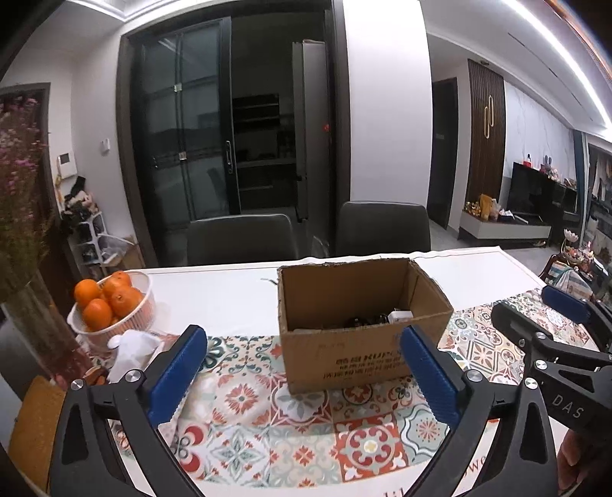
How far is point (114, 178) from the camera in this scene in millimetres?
1211

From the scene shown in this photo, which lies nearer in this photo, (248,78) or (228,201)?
(228,201)

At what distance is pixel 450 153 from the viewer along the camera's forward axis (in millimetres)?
2422

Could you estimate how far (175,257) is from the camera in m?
1.71

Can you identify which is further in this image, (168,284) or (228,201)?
(228,201)

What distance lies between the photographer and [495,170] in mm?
2061

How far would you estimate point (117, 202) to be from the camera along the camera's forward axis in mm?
1298

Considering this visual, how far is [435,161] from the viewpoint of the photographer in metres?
2.81

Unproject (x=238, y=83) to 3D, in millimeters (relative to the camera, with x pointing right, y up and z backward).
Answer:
(-664, 1793, -1834)

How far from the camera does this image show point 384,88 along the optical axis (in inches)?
43.46

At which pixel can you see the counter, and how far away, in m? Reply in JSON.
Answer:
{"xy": [230, 291], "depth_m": 0.576}

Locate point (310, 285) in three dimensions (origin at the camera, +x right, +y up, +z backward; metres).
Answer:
(0.012, -0.043, -0.394)

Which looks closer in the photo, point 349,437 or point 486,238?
point 349,437

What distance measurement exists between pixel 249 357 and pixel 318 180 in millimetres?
1434

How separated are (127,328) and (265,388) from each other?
1.034 ft

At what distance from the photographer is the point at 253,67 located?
1752mm

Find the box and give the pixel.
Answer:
[363, 325]

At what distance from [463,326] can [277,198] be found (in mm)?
2513

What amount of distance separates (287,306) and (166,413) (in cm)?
34.8
